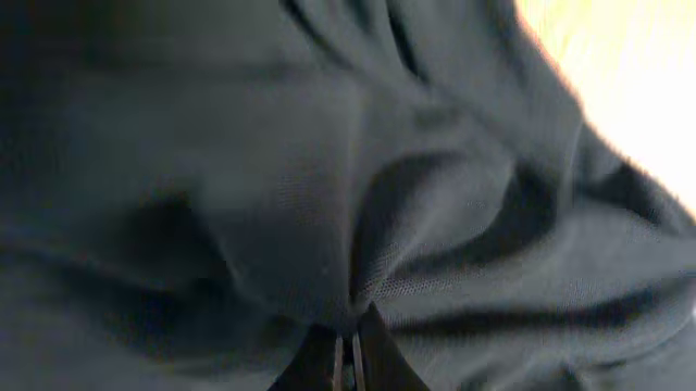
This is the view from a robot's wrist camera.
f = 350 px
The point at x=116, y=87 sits 14 cm from the camera.
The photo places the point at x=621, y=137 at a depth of 20 cm.
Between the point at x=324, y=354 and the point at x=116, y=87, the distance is 13 cm.
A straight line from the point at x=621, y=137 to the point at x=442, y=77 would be 12 cm long.
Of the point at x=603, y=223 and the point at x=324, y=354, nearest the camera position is the point at x=324, y=354.
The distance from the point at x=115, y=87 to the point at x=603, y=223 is 24 cm.
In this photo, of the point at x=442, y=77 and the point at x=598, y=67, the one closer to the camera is the point at x=442, y=77.
